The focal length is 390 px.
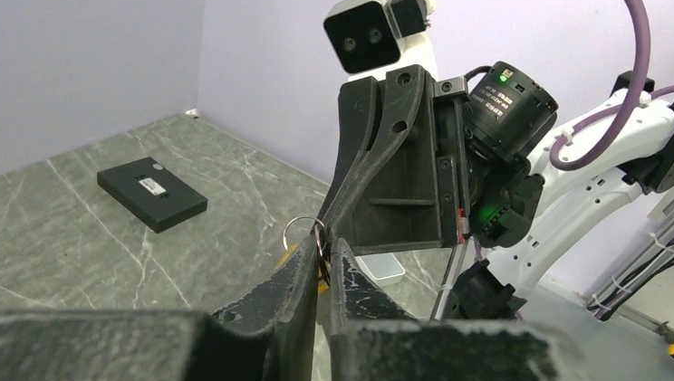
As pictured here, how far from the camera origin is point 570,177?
37.2 cm

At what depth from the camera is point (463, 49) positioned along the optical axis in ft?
2.26

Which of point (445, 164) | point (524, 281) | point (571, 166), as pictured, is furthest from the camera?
point (524, 281)

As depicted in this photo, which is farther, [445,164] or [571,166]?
[571,166]

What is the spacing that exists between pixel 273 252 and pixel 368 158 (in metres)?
0.49

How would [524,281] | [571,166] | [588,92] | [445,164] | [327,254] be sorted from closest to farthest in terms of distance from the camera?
[327,254] < [445,164] < [571,166] < [524,281] < [588,92]

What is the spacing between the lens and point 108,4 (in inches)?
26.13

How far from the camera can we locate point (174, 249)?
23.63 inches

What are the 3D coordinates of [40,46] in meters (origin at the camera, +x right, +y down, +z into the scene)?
(-0.450, -0.218, 0.597)

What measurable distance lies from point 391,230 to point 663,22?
2.089ft

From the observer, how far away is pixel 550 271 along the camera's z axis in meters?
0.80

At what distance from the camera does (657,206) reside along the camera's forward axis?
67.7cm

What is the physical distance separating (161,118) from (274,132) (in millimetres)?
256

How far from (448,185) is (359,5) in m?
0.12

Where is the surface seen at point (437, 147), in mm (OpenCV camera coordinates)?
(56, -24, 220)

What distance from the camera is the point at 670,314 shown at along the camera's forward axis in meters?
0.79

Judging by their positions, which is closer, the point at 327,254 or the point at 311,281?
the point at 311,281

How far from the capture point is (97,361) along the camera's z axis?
0.03 metres

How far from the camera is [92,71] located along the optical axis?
2.277 feet

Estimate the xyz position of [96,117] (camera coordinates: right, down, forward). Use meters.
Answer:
(-0.456, -0.139, 0.743)

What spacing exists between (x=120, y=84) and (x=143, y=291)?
44.1cm

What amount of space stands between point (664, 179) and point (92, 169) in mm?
838

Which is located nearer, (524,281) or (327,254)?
(327,254)
